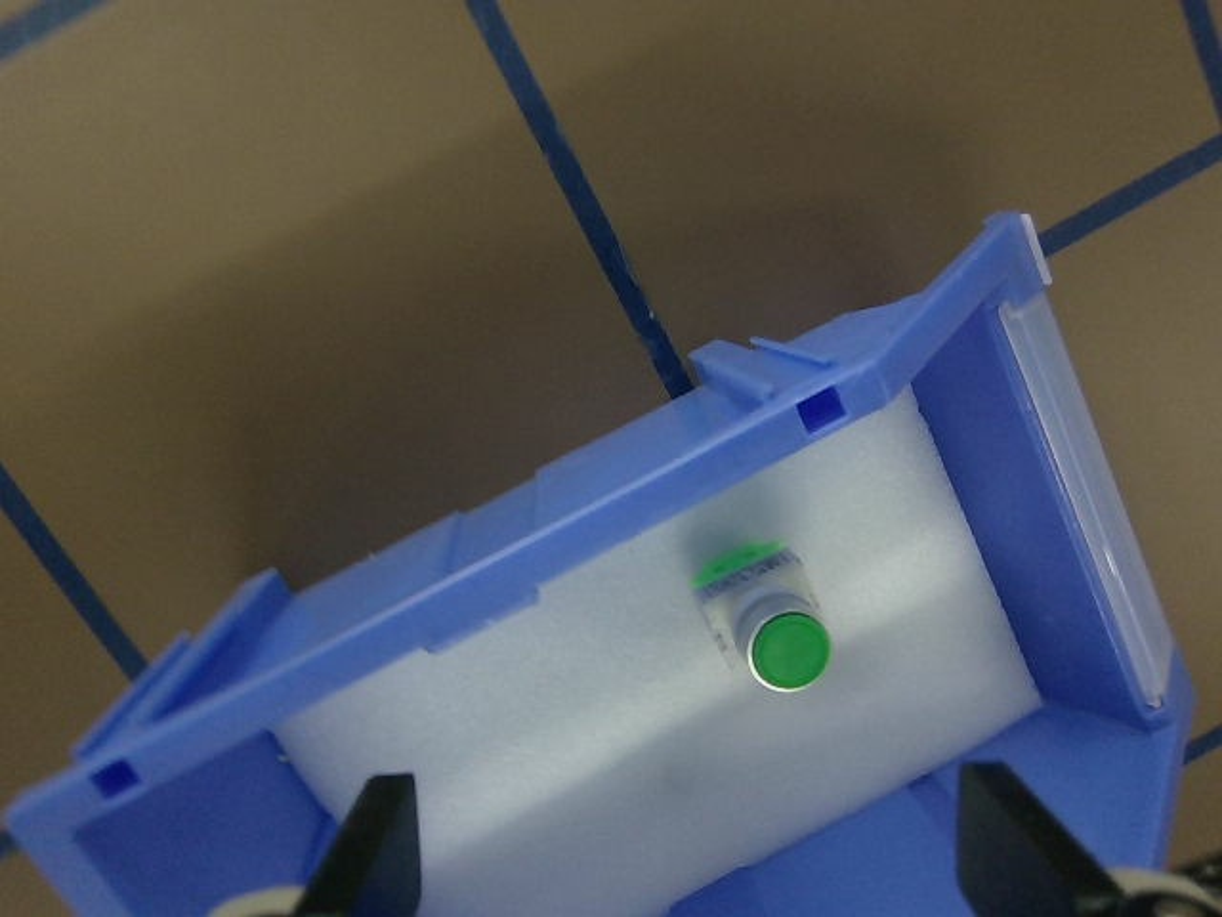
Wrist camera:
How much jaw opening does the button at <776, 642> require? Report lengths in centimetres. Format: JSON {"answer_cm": 2.8}
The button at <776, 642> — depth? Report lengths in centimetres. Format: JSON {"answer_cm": 31.0}
